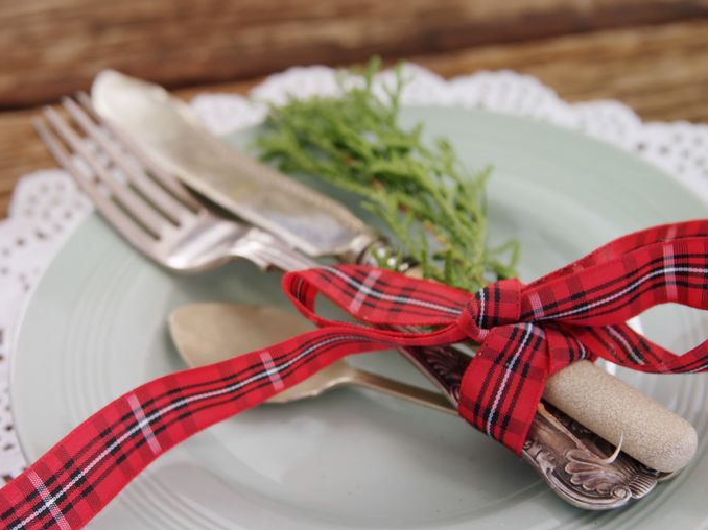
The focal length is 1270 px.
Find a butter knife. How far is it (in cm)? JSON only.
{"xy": [340, 242], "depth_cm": 33.8}
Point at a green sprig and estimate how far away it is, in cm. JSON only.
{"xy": [392, 175], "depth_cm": 35.3}
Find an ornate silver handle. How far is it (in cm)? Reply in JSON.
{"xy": [547, 430], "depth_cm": 28.3}
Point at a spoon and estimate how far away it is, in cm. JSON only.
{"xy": [543, 448], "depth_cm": 28.2}
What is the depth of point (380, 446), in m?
0.305
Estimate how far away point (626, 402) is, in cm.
27.6
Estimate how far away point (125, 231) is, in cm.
34.2
